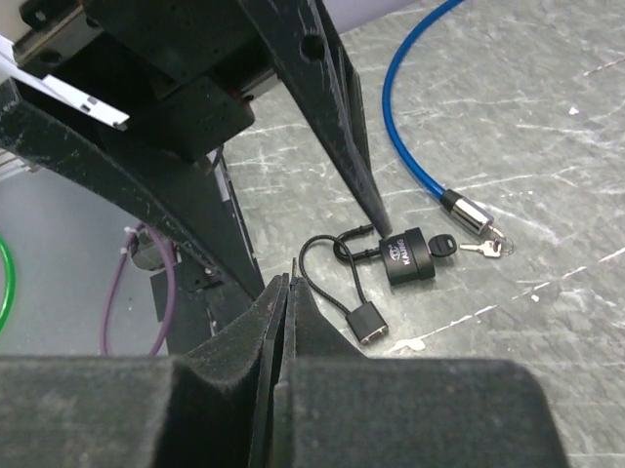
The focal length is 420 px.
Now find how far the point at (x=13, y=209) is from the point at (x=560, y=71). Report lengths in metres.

0.826

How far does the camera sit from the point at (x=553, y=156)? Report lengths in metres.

0.500

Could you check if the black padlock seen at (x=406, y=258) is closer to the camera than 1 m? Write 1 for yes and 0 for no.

1

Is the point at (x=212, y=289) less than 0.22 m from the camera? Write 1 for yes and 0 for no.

0

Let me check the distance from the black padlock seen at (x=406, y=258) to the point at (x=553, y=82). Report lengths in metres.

0.330

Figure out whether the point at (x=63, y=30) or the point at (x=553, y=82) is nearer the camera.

point at (x=63, y=30)

